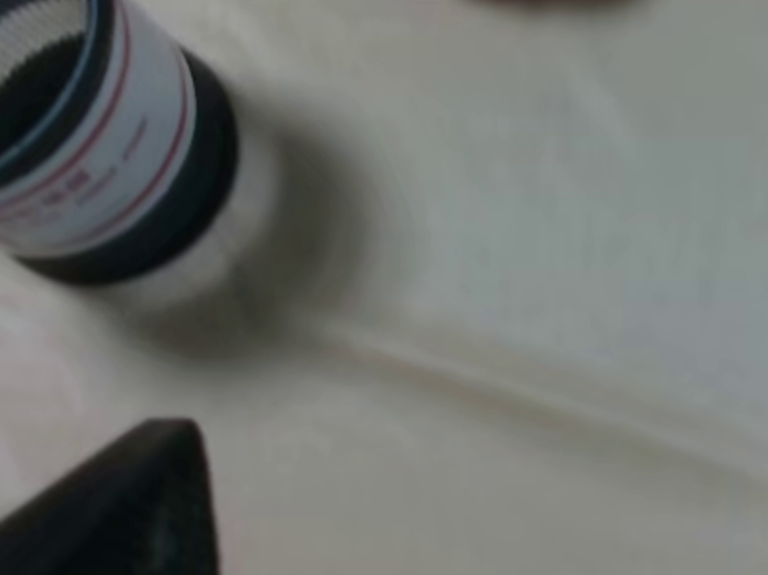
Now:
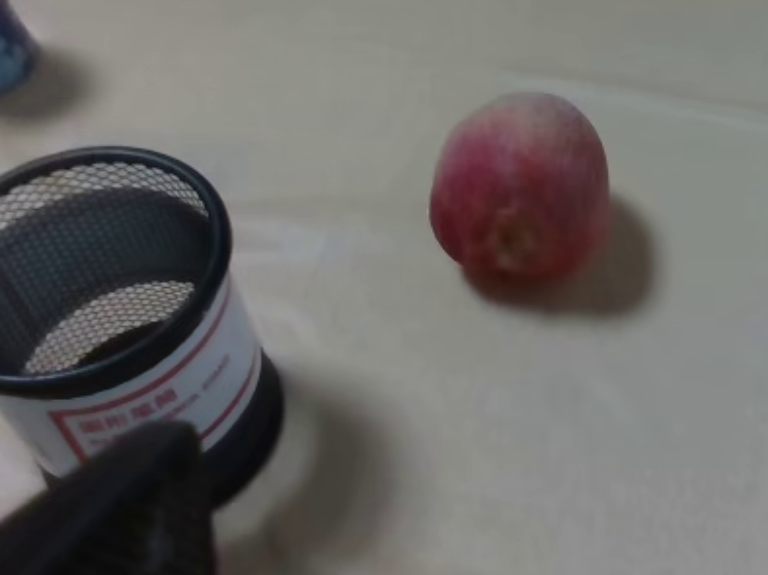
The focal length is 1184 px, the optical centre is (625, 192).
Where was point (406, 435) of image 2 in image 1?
[378, 163]
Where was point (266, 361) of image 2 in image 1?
[205, 85]
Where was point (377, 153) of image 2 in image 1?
out of view
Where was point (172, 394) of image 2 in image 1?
[85, 176]
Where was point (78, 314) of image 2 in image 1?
out of view
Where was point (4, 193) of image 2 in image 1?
out of view
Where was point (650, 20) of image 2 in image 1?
out of view
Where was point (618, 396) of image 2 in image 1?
[617, 108]
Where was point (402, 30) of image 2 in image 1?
out of view
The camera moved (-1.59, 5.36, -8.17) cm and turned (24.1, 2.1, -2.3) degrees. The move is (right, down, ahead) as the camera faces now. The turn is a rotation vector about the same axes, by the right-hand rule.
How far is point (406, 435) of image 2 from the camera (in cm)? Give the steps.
In image 1: (378, 163)
Lens distortion: small
Without the rotation = (378, 163) rotated by (-24.1, -2.1, 2.3) degrees = (300, 677)
Parallax in y = 677 - 435 = 242 px
Pixels from centre = 677 - 192 = 485 px
Depth = (focal length * move down - pixels from centre * move ahead) / parallax = (1184 * 5.36 - 485 * (-8.17)) / 242 = (6346.24 - (-3962.45)) / 242 = 10308.69 / 242 = 42.6 cm
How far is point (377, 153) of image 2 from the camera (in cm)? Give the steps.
In image 1: out of view, so can't triangulate
Depth ≈ 51.0 cm
